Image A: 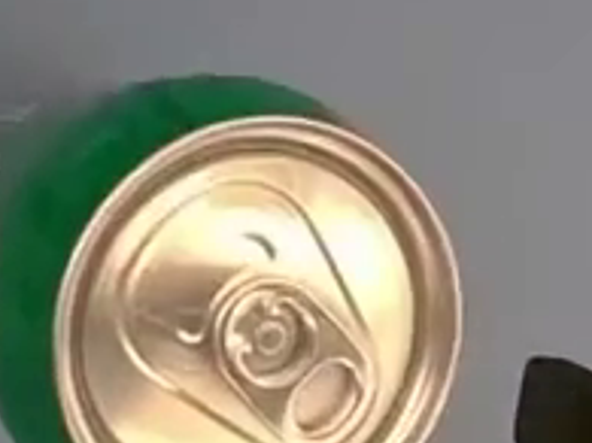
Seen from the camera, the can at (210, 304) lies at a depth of 10 centimetres.
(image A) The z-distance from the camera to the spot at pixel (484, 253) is 29 centimetres.
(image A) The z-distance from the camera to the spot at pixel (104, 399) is 10 centimetres.
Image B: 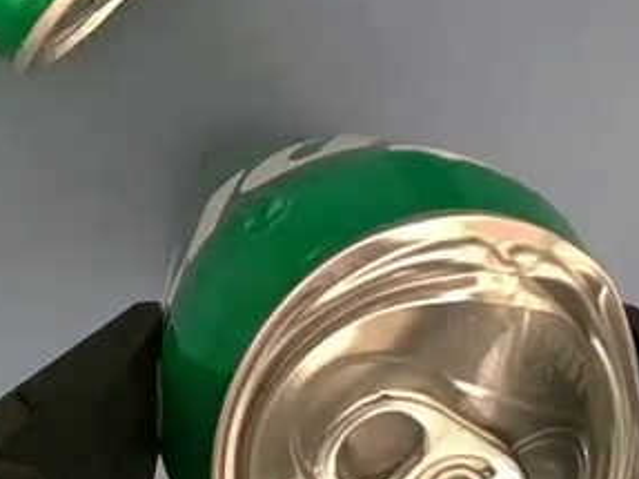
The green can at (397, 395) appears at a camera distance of 8 centimetres.
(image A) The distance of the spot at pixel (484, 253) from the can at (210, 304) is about 19 centimetres.
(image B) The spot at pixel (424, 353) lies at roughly 8 centimetres from the camera.
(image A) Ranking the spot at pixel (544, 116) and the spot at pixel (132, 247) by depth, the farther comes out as the spot at pixel (544, 116).
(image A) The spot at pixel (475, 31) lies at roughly 28 centimetres from the camera.
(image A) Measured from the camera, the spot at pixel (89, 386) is 10 centimetres away.
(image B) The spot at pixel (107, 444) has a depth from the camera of 8 centimetres.
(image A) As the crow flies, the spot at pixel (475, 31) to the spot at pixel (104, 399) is 20 centimetres.
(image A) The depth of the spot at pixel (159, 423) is 10 centimetres.
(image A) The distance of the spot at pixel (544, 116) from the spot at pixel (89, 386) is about 21 centimetres.
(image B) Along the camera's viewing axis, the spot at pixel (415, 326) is 8 centimetres out.
